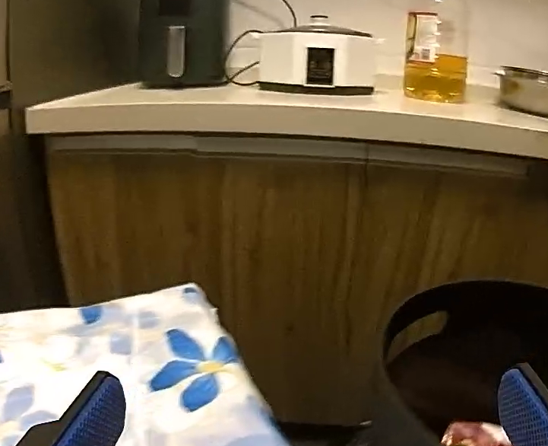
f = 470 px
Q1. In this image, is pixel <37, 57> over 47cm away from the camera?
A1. Yes

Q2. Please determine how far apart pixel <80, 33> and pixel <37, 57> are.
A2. ~17.9cm

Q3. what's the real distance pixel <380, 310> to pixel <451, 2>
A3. ~71.9cm

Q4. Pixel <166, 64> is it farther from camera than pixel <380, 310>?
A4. Yes

